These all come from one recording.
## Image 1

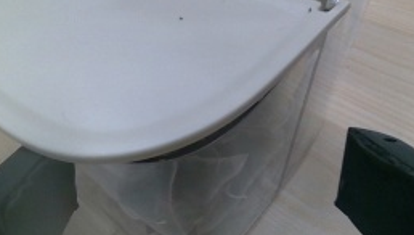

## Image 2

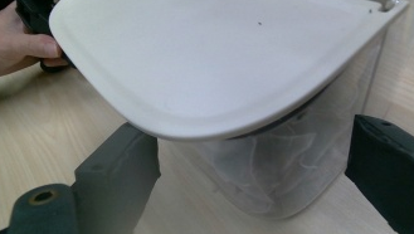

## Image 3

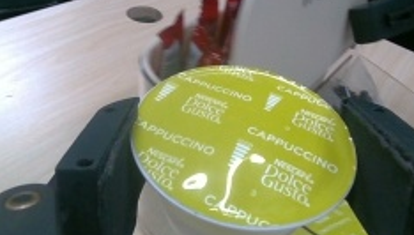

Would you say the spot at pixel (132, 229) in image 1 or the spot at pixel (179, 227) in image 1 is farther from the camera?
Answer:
spot at pixel (132, 229) in image 1
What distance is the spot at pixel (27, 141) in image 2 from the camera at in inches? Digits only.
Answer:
11.7
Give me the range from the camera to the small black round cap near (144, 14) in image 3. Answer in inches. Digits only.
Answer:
20.7
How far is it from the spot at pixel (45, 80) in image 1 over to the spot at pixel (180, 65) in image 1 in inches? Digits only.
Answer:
1.6
